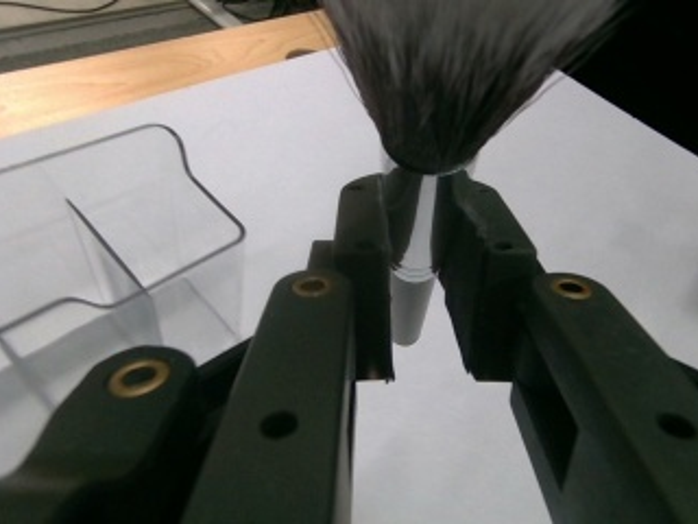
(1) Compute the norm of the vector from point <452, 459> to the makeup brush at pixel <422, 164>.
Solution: roughly 195 millimetres
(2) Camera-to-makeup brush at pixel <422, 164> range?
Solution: roughly 85 millimetres
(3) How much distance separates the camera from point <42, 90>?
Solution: roughly 383 millimetres
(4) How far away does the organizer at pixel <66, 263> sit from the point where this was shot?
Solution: roughly 216 millimetres
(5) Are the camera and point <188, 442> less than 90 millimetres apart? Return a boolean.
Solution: true
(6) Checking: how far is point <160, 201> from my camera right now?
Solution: roughly 230 millimetres
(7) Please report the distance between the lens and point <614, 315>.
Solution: roughly 70 millimetres
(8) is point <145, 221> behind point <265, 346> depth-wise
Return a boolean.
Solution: true
